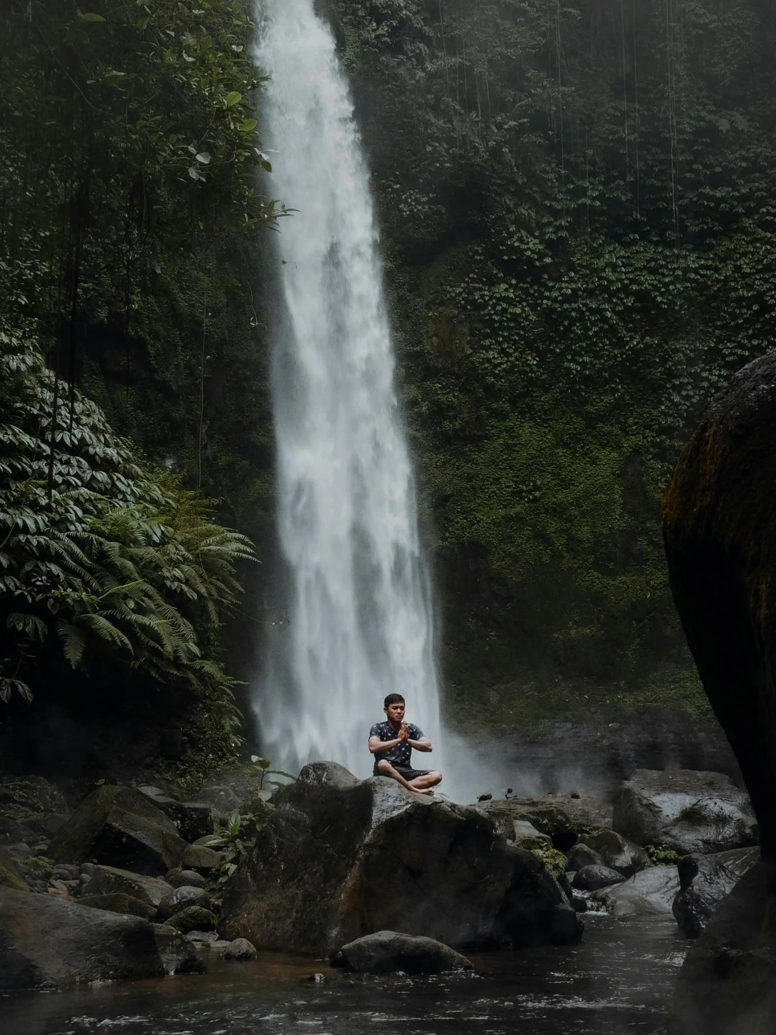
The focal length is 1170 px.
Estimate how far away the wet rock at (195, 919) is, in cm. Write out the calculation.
Edge pixels: (167, 923), (217, 916)
Real size ~ 33.0 cm
Size in the image = sqrt((217 - 167)**2 + (923 - 916)**2) = 50 px
Distance = focal length * real size / size in the image = 1170 * 33.0 / 50 = 772.2 cm
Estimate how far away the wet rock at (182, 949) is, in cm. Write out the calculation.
Edge pixels: (153, 925), (206, 970)
Real size ~ 40.1 cm
Size in the image = sqrt((206 - 153)**2 + (970 - 925)**2) = 70 px
Distance = focal length * real size / size in the image = 1170 * 40.1 / 70 = 670.2 cm
